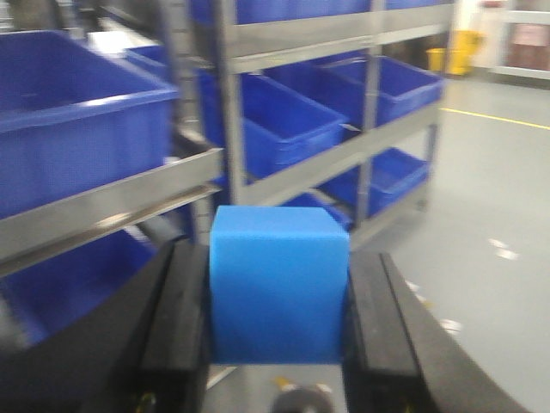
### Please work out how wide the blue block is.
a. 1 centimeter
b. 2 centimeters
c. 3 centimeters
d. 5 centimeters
c

